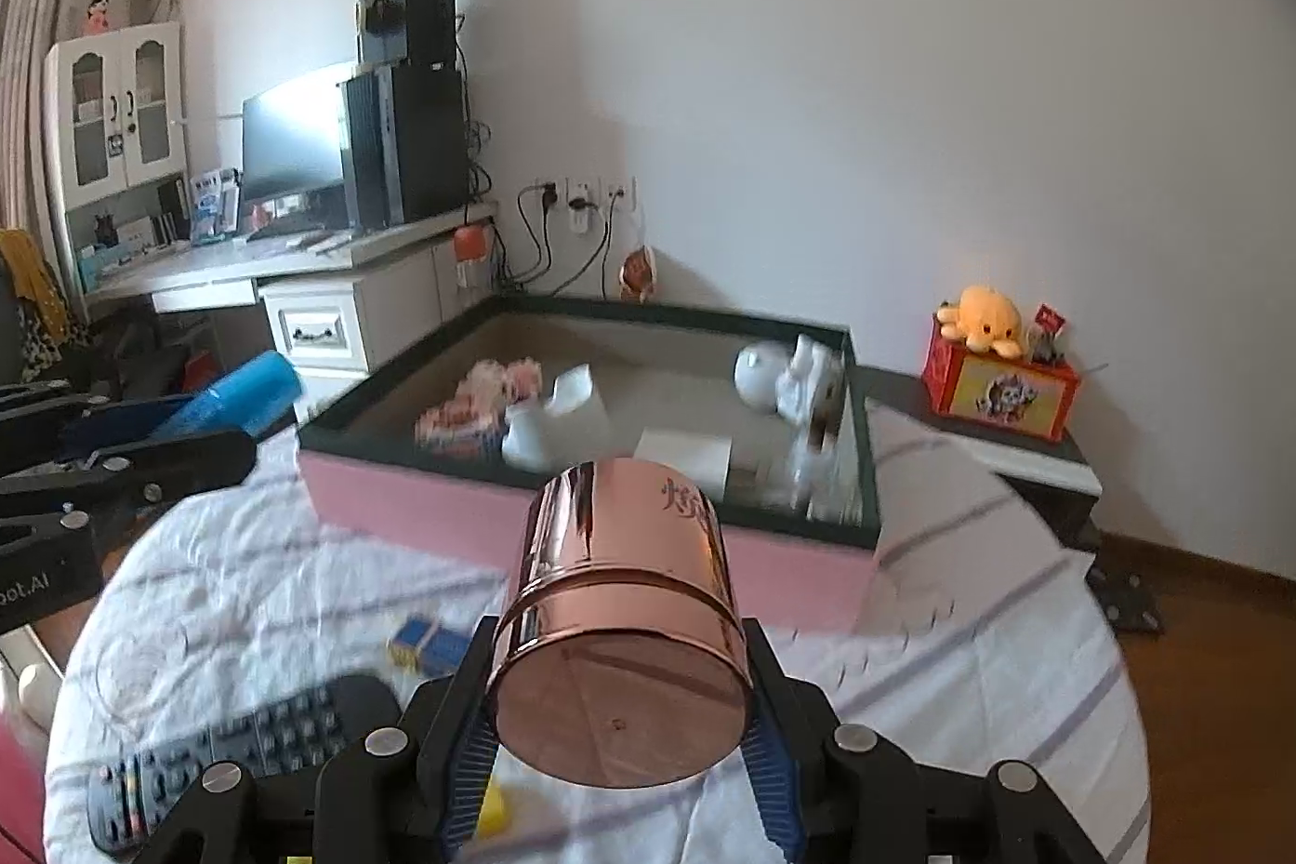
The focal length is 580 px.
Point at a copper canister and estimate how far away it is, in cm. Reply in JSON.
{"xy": [618, 651], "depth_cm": 8.4}
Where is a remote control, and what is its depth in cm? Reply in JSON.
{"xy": [298, 731], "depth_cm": 17.0}
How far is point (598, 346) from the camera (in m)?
0.434
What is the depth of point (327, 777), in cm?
6.3
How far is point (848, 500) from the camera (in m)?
0.240
